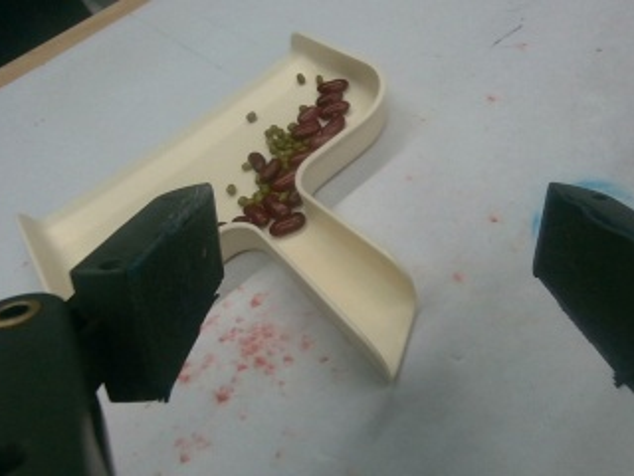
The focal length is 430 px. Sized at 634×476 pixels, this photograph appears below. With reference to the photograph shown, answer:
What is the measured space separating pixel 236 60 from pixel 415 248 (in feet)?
0.63

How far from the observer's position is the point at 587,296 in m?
0.08

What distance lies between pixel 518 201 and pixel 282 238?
98mm

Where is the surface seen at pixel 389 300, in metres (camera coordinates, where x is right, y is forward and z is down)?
(0.027, 0.155, 0.023)

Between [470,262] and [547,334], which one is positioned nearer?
[547,334]

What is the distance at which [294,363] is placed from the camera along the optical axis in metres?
0.15

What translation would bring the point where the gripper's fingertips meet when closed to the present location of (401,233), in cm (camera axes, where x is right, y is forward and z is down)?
(1.9, 6.4, 0.3)

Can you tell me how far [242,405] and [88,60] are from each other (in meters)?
0.31

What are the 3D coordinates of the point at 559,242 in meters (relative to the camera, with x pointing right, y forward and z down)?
(0.053, 0.089, 0.001)

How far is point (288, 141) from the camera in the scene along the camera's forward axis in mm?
216

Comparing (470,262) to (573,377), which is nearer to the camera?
(573,377)

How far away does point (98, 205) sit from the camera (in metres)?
0.24

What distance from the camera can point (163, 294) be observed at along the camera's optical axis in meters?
0.08

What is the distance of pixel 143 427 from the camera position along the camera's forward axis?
0.513 feet

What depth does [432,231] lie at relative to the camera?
0.546 ft

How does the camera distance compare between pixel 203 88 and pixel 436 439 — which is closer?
pixel 436 439

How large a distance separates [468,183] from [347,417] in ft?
0.34

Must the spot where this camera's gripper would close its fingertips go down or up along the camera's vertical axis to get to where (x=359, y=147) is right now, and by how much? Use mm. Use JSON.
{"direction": "up", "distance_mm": 37}

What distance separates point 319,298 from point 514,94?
13.7cm

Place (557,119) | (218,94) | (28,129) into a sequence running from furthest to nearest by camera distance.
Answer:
(28,129)
(218,94)
(557,119)

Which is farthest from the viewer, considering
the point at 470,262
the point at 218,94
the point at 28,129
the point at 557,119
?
the point at 28,129

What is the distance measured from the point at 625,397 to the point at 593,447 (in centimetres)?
1.8

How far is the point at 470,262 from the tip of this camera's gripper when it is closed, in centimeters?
6.5

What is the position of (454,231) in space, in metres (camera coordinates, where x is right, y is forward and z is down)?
(0.054, 0.164, -0.003)

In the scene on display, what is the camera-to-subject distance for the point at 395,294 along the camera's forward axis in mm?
156

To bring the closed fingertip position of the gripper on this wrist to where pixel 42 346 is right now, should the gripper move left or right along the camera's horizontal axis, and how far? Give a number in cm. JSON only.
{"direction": "left", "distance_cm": 5.4}

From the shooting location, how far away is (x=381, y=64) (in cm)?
23.9
